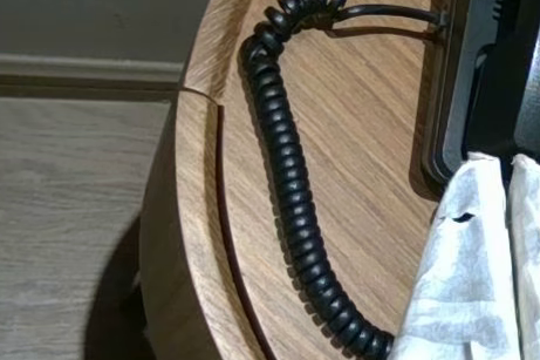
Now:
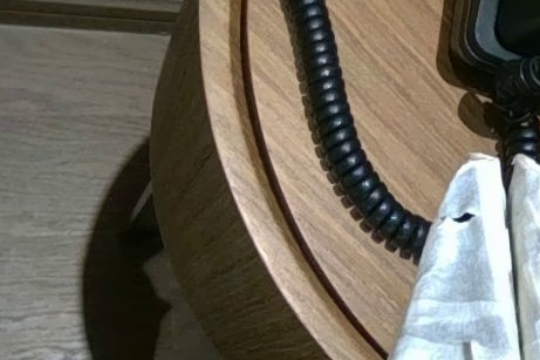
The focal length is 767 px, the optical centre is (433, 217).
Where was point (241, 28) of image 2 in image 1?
[217, 156]
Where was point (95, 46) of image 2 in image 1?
[98, 115]
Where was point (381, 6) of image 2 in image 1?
[353, 125]
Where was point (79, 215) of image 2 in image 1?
[81, 281]
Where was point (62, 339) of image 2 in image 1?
out of view
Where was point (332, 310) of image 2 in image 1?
out of view
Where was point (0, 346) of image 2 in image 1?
out of view
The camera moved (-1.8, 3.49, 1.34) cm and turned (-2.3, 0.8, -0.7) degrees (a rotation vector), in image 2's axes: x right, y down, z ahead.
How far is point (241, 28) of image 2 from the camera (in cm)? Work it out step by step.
Same point in image 1: (217, 156)
Lens distortion: small
With the camera's turn undone = (217, 156) rotated by (2.3, -0.8, 0.7) degrees = (205, 122)
Parallax in y = 122 - 28 = 94 px
Pixels from centre = 122 - 217 = -95 px
Depth = (focal length * move down - pixels from centre * move ahead) / parallax = (767 * 3.49 - (-95) * 1.34) / 94 = (2676.83 - (-127.3)) / 94 = 2804.13 / 94 = 29.8 cm
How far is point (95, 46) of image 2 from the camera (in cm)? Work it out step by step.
Same point in image 1: (98, 115)
Lens distortion: small
With the camera's turn undone = (98, 115) rotated by (2.3, -0.8, 0.7) degrees = (84, 79)
Parallax in y = 79 - 46 = 33 px
Pixels from centre = 79 - 217 = -138 px
Depth = (focal length * move down - pixels from centre * move ahead) / parallax = (767 * 3.49 - (-138) * 1.34) / 33 = (2676.83 - (-184.92)) / 33 = 2861.75 / 33 = 86.7 cm
